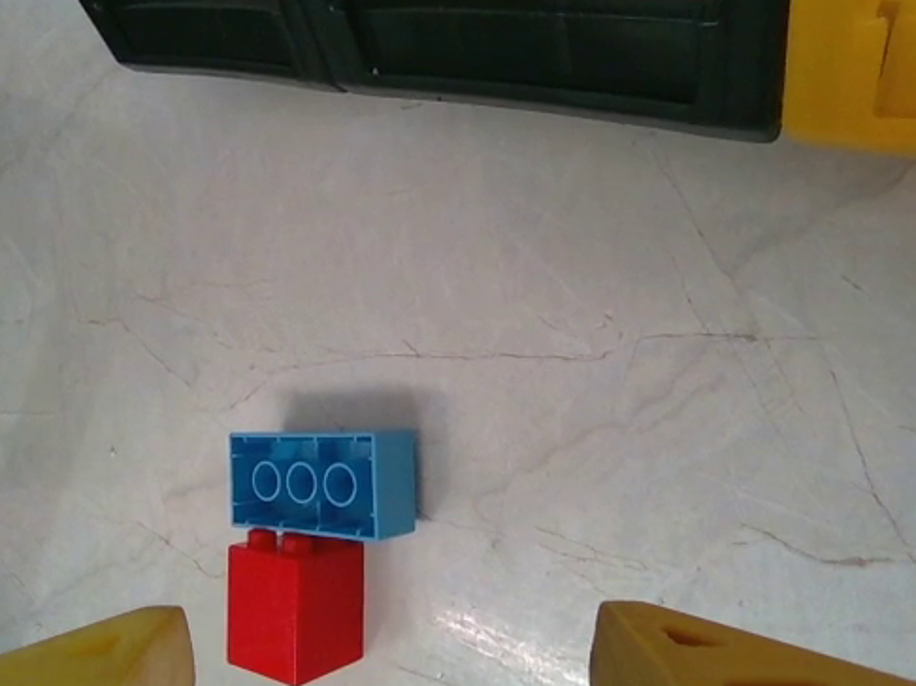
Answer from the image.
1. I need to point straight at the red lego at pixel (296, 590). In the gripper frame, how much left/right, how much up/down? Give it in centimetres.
Aligning the claw with the red lego at pixel (296, 590) in the gripper frame takes 2.6 cm to the left and 8.5 cm down.
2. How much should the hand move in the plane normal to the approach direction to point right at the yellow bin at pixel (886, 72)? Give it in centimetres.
It's 8.5 cm to the right and 6.2 cm up.
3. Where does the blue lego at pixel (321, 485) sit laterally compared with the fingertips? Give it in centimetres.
Around 1.9 cm to the left.
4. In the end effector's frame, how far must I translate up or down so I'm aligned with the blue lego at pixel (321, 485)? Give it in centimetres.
The TCP, moving up or down in the tool frame to center on the blue lego at pixel (321, 485), needs to go 6.2 cm down.
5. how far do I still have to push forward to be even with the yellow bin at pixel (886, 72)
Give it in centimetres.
6.7 cm or so.
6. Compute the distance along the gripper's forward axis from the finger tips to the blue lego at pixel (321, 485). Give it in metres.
0.122 m more.
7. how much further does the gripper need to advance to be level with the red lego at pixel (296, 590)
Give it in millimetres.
Something like 101 mm.
